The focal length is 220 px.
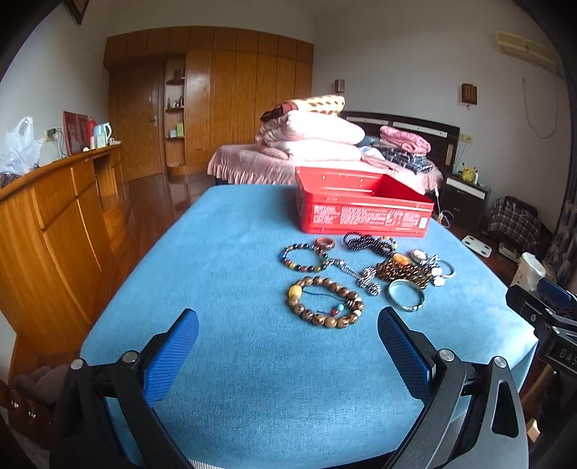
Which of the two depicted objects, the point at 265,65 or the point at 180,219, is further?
the point at 265,65

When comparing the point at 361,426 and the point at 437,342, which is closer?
the point at 361,426

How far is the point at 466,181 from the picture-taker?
158.1cm

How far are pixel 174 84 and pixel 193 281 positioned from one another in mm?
3758

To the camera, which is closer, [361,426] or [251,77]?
[361,426]

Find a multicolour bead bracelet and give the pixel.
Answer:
(303, 258)

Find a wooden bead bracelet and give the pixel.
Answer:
[325, 301]

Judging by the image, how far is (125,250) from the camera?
1235mm

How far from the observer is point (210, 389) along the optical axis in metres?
0.134

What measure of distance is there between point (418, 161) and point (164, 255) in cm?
201.2

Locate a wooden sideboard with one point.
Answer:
(54, 224)

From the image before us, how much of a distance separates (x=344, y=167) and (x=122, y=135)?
11.897 feet

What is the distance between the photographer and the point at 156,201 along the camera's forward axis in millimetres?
2122

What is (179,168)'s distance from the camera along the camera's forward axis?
299.7 cm

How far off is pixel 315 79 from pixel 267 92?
100.0cm

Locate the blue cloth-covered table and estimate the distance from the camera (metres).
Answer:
(234, 281), 0.246 metres

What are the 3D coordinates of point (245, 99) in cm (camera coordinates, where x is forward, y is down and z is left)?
(294.8, -235.0, 69.8)

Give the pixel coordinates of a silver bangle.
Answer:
[406, 295]

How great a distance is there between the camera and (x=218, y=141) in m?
3.090

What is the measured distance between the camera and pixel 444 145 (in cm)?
187.6

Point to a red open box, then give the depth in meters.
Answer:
[364, 213], 0.340 meters

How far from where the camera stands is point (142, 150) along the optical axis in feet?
9.487

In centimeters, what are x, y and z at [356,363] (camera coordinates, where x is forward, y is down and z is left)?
(16.0, 9.8, -5.6)
